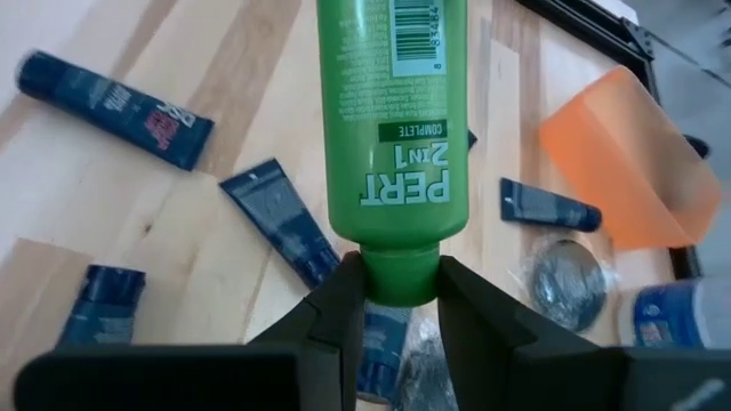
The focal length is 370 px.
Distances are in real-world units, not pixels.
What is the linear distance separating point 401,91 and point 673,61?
397.0cm

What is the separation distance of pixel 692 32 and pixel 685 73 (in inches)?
16.44

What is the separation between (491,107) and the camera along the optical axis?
0.411 m

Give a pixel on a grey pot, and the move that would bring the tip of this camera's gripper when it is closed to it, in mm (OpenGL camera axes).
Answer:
[568, 287], offset (177, -55, -234)

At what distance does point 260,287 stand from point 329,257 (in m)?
0.050

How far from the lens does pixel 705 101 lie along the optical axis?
2.897 metres

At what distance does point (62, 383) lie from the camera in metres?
0.036

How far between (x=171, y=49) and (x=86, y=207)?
0.138 m

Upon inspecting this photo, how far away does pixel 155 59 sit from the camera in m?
0.277

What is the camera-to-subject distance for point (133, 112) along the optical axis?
9.34 inches

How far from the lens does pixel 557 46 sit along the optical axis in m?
0.519

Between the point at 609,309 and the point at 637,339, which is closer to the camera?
the point at 637,339

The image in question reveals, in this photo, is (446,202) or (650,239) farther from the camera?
(650,239)

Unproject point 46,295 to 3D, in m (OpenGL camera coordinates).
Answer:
(-0.175, -0.048, -0.202)

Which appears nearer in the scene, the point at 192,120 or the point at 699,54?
the point at 192,120

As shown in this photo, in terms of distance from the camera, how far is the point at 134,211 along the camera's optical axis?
234mm

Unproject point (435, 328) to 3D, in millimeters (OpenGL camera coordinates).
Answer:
(53, -92, -284)

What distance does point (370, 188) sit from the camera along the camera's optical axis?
9.0cm
